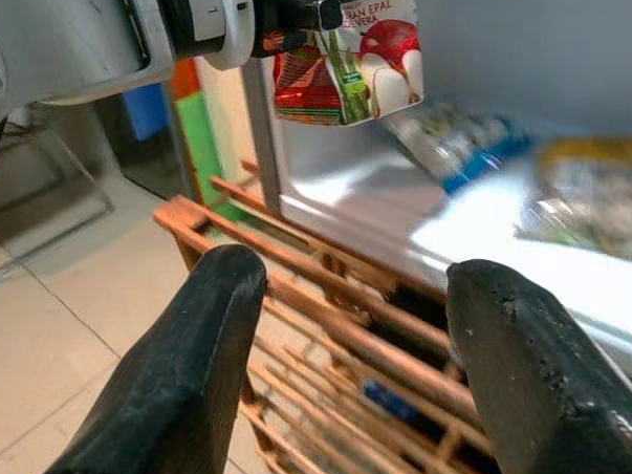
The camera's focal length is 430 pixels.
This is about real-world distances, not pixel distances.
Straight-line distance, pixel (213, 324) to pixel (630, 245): 12.2 inches.
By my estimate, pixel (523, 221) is 12.4 inches from the camera.
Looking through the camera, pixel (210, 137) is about 41.7 inches away.
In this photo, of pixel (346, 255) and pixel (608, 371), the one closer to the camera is pixel (608, 371).
